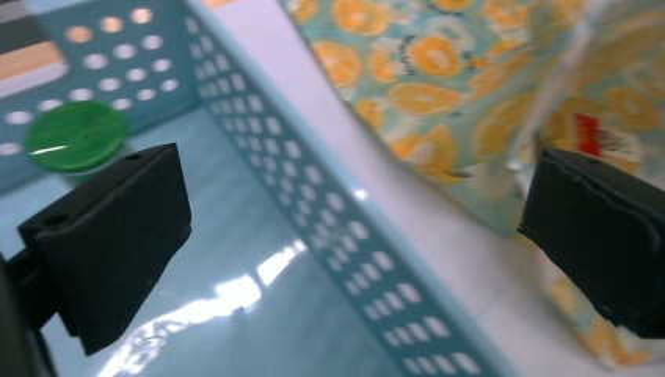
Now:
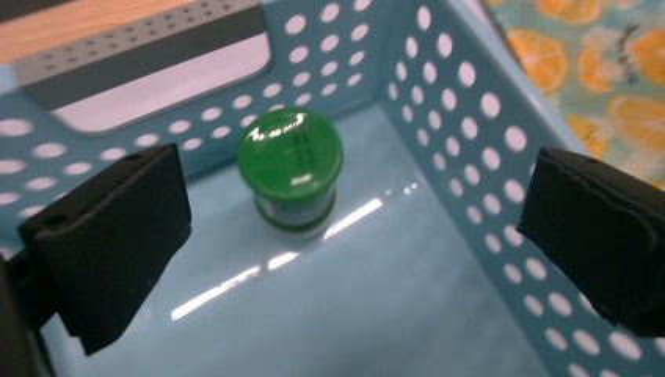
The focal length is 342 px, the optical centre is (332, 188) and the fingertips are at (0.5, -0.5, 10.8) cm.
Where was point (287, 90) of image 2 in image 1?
[99, 94]
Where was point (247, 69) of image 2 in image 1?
[45, 75]
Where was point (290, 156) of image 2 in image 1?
[77, 137]
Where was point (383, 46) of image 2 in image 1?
[182, 54]
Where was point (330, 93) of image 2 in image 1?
[150, 98]
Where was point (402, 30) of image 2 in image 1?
[184, 39]
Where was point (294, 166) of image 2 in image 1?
[80, 144]
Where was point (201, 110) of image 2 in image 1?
[4, 113]
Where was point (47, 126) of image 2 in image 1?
out of view
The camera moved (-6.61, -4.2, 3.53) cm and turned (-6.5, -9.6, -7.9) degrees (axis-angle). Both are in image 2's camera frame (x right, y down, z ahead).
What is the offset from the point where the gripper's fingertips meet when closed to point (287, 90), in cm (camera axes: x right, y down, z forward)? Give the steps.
Match in image 1: (99, 94)
Lens distortion: small
Without the rotation = (99, 94) rotated by (6.5, 9.6, 7.9) degrees = (184, 35)
Parallax in x = 184 − 287 = -103 px
Pixels from centre = 184 − 332 = -148 px
Depth = (focal length × move right − pixels from centre × move ahead) / parallax = (342 × (-6.61) − (-148) × 3.53) / (-103) = (-2260.62 − (-522.44)) / (-103) = -1738.18 / (-103) = 16.9 cm
Right of the camera = (x − centre x) × depth / focal length = (287 − 332) × 16.9 / 342 = -2.2 cm
Down from the camera = (y − centre y) × depth / focal length = (90 − 188) × 16.9 / 342 = -4.8 cm
From the fingertips = (right, down, depth) − fingertips = (-2.2, -4.8, 16.9) − (0.5, -0.5, 10.8) = (-2.7, -4.3, 6.1) cm
Between the fingers? no
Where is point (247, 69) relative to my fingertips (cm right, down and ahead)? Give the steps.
Match in image 1: (45, 75)
Lens distortion: small
Without the rotation = (45, 75) rotated by (6.5, 9.6, 7.9) degrees = (139, 13)
Parallax in x = 139 − 247 = -108 px
Pixels from centre = 139 − 332 = -193 px
Depth = (focal length × move right − pixels from centre × move ahead) / parallax = (342 × (-6.61) − (-193) × 3.53) / (-108) = (-2260.62 − (-681.29)) / (-108) = -1579.33 / (-108) = 14.6 cm
Right of the camera = (x − centre x) × depth / focal length = (247 − 332) × 14.6 / 342 = -3.6 cm
Down from the camera = (y − centre y) × depth / focal length = (69 − 188) × 14.6 / 342 = -5.1 cm
From the fingertips = (right, down, depth) − fingertips = (-3.6, -5.1, 14.6) − (0.5, -0.5, 10.8) = (-4.1, -4.6, 3.8) cm
Between the fingers? no
